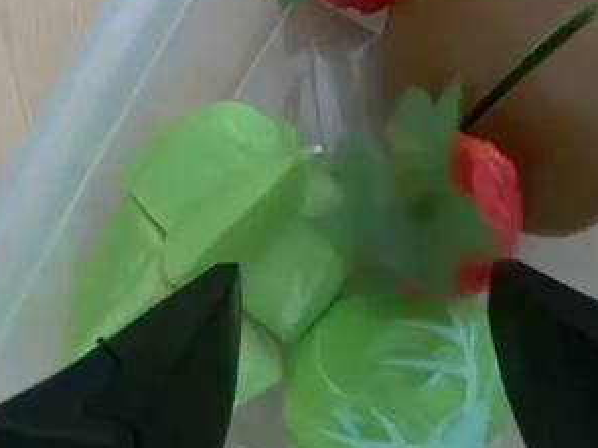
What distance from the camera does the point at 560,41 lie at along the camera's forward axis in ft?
0.394

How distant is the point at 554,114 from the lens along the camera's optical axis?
12.1 centimetres

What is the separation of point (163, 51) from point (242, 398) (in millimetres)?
88

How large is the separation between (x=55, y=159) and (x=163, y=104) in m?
0.030

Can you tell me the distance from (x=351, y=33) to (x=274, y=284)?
0.244ft

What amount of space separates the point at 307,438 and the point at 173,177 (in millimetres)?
56

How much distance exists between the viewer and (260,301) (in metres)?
0.125

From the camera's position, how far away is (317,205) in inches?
5.05

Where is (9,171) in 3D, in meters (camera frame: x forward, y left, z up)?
(0.164, 0.073, 0.013)

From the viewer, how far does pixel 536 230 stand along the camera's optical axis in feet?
0.443

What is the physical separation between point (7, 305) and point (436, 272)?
108 mm

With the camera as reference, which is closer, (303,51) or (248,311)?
(248,311)

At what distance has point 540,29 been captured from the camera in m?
0.120

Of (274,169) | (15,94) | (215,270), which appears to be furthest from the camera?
(15,94)

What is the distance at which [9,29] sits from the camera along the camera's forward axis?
16.2 centimetres

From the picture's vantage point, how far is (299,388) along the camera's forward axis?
4.99 inches

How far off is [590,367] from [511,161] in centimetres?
5.9

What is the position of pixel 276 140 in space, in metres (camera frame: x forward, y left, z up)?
(0.128, 0.004, 0.016)

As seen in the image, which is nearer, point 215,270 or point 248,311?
point 215,270

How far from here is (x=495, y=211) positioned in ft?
0.376

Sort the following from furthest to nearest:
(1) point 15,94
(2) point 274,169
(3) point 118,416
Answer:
1. (1) point 15,94
2. (2) point 274,169
3. (3) point 118,416

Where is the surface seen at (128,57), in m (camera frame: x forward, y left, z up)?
(0.164, 0.043, 0.042)

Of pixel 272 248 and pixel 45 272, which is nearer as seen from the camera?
pixel 272 248
